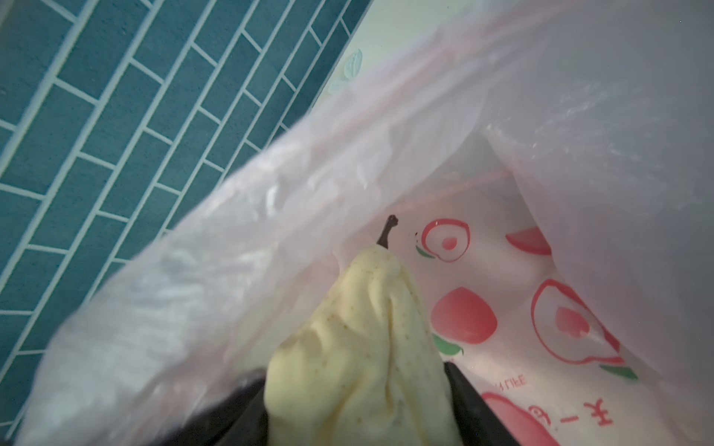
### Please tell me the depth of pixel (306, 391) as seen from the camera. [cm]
Estimated at 6.9 cm.

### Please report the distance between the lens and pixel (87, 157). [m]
Depth: 0.318 m.

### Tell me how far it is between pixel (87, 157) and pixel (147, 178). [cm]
Just about 6.2 cm.

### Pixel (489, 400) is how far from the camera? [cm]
The camera is 7.4 cm from pixel (489, 400).

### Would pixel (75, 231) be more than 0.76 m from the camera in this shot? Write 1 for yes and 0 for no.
0

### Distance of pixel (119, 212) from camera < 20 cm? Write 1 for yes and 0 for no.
0

